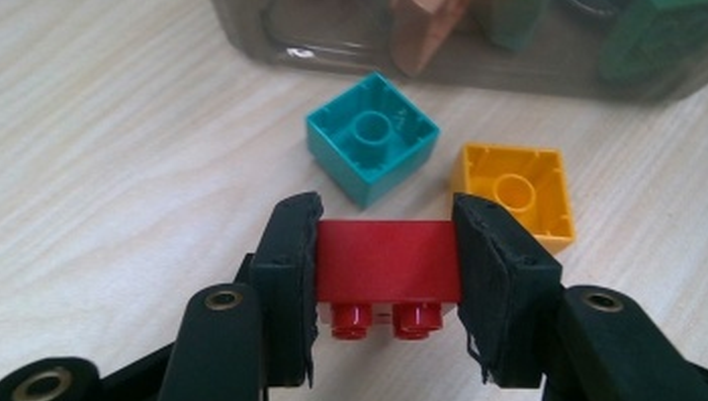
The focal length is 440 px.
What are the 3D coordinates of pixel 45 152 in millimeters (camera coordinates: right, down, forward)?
(-114, -18, 159)

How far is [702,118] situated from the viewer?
0.180 meters

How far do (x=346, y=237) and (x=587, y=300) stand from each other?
0.157 ft

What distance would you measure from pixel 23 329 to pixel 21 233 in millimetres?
33

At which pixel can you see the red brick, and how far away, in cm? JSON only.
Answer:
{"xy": [387, 262], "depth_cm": 9.5}

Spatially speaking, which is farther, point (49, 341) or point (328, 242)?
point (49, 341)

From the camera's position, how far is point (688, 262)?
15.2 cm

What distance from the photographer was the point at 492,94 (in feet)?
0.591

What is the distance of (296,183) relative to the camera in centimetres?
15.9

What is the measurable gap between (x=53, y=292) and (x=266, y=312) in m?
0.102

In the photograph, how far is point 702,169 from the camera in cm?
16.9

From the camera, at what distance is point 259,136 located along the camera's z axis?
16.7 centimetres

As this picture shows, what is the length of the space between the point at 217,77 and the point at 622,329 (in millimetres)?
164

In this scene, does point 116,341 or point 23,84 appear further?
point 23,84

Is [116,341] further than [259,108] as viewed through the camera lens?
No

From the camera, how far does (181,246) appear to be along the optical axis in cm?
14.6

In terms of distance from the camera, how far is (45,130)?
0.536 ft

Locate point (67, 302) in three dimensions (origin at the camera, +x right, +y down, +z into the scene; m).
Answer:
(-0.091, 0.032, 0.136)
